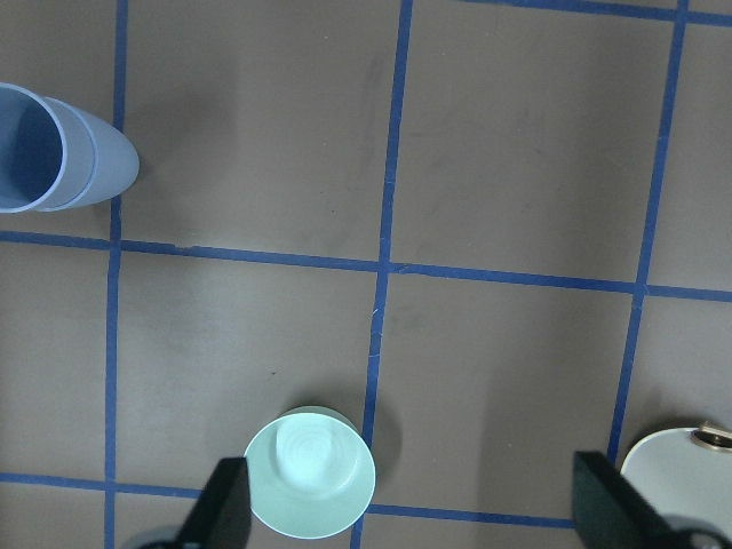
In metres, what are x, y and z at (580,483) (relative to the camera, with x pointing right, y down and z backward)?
(0.056, 0.055, -0.140)

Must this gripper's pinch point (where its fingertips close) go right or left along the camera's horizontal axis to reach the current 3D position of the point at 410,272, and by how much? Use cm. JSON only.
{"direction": "right", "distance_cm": 2.7}

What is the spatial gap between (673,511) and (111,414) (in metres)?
0.553

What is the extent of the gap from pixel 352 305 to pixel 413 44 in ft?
0.778

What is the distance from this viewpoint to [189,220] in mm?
483

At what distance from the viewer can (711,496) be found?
515mm

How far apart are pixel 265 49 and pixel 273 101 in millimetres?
43

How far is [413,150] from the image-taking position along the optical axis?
0.473 meters

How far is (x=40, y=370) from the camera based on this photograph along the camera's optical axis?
504 mm

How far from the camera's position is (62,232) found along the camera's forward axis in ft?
1.592

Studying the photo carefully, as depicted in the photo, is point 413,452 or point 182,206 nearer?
point 182,206

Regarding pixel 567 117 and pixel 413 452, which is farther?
pixel 413 452

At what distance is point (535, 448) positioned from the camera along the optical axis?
0.514 meters

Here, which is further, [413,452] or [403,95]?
[413,452]

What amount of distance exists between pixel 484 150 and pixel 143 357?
368 mm

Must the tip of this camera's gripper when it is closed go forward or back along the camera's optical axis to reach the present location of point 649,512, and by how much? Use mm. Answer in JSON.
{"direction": "back", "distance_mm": 47}

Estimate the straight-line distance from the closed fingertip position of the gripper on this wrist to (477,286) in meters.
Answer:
0.346

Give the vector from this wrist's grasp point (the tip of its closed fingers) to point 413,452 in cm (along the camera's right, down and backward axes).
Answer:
(3.2, 11.4, -35.5)

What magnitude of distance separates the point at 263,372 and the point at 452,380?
7.04 inches

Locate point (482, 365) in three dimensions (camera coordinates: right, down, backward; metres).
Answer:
(0.107, 0.086, -0.502)

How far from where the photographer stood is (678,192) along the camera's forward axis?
1.567ft

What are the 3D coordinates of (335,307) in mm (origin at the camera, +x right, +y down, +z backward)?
(-30, 30, -494)

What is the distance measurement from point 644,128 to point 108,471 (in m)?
0.596

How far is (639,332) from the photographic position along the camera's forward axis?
1.630 ft

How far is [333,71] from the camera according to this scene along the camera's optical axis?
46.3 cm
